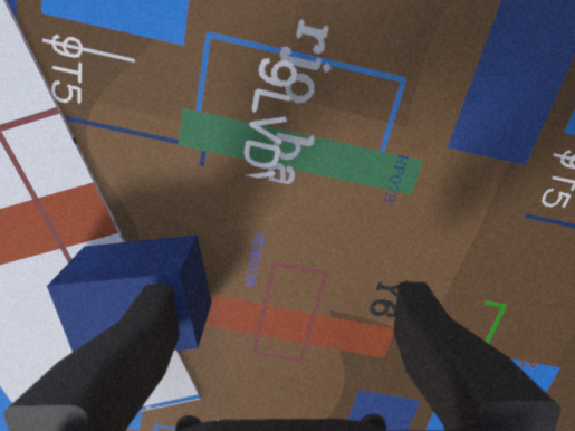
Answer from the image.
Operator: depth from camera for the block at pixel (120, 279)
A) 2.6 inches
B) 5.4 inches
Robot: B)
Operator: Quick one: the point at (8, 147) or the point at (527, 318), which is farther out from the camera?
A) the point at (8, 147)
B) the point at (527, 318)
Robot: B)
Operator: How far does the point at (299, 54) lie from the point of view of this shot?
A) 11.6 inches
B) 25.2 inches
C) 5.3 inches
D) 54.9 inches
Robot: C)
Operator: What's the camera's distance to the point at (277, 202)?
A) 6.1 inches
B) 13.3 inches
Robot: A)
